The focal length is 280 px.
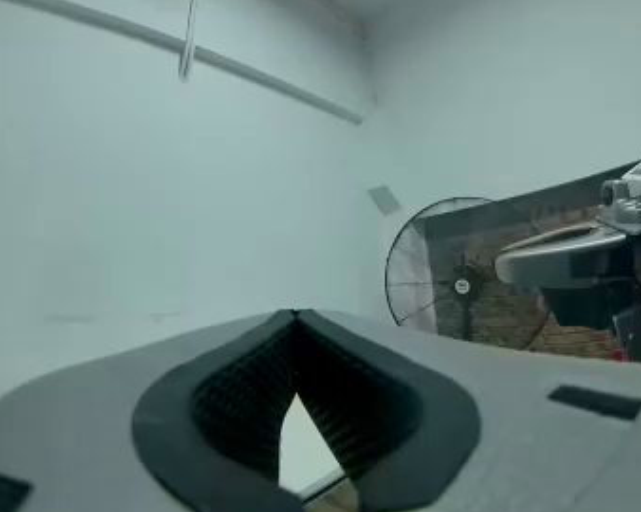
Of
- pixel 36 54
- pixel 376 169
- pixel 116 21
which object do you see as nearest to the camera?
pixel 36 54

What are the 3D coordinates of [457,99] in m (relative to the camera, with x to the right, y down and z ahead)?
(0.921, -0.953, 1.583)

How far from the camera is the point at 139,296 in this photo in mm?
883

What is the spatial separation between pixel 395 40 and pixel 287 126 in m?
1.33

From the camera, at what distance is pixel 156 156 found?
3.004ft

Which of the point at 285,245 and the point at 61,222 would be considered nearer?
the point at 61,222

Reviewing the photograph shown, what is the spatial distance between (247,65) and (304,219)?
833 millimetres

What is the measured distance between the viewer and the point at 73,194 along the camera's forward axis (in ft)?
2.34

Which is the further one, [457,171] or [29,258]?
[457,171]

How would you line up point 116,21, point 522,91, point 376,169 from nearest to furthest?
point 116,21 < point 522,91 < point 376,169

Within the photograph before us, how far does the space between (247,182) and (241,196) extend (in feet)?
0.23

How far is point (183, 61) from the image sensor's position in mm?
948

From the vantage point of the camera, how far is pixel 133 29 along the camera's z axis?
772 millimetres

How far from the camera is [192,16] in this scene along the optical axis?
3.024 ft

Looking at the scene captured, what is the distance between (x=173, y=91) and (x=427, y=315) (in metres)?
1.99

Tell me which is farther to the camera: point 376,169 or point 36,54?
point 376,169

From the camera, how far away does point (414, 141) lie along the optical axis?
1805 millimetres

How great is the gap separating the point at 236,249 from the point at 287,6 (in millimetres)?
1584

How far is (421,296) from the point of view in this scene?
6.448ft

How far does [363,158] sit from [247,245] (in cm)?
111.3

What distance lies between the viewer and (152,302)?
91.5cm

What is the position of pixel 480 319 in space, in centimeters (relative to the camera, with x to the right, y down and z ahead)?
(90.9, 39.5, 160.8)

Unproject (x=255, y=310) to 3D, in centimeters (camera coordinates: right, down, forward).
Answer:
(-26.9, 23.2, 121.3)
